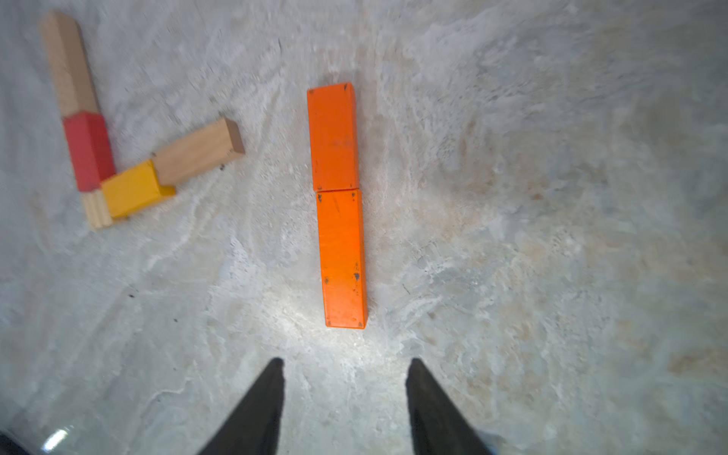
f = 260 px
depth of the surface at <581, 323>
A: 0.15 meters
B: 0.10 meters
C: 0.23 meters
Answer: A: 0.15 meters
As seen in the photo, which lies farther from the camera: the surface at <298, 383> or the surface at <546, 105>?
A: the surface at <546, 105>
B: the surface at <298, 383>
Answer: B: the surface at <298, 383>
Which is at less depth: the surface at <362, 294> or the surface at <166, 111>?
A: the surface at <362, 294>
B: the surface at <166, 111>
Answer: A: the surface at <362, 294>
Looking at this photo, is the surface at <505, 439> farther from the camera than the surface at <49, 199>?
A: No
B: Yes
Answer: A: No
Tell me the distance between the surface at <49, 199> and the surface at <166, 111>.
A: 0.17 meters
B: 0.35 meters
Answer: A: 0.17 meters
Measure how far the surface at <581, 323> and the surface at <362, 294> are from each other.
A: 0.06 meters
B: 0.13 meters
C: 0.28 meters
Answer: B: 0.13 meters
